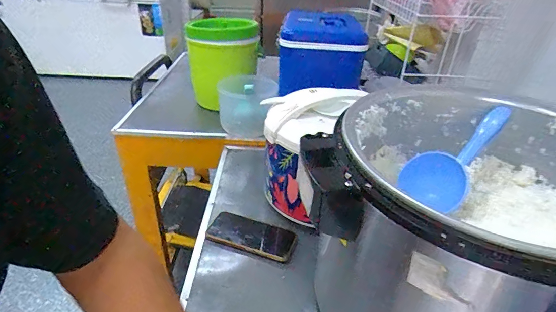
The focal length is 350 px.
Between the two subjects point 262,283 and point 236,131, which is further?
point 236,131

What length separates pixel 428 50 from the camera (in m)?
1.047

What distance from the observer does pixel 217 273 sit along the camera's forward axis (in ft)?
2.005

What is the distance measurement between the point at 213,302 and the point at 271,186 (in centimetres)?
23.9

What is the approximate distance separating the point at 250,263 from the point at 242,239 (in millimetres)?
55

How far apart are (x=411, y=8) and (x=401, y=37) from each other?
0.218 m

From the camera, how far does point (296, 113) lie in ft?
2.060

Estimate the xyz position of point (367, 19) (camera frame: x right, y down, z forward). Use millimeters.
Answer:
(319, -486, 1236)

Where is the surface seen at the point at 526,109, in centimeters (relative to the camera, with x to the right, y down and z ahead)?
(35.3, -6.5, 49.1)

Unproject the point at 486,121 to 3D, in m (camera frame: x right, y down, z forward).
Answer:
(0.317, -0.053, 0.525)

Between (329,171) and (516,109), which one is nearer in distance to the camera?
(329,171)

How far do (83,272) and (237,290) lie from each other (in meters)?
0.297

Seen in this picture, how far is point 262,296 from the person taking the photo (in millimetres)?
581

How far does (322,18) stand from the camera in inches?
37.76

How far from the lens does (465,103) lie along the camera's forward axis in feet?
1.719

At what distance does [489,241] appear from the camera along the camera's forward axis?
10.73 inches

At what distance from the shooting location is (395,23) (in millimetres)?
1081

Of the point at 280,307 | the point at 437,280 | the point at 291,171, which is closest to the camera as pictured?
the point at 437,280

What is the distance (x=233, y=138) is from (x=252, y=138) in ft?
0.167

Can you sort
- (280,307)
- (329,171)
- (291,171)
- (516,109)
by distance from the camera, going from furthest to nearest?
(291,171), (280,307), (516,109), (329,171)

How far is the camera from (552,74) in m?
1.010

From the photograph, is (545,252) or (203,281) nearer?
(545,252)

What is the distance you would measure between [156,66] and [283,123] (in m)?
1.255
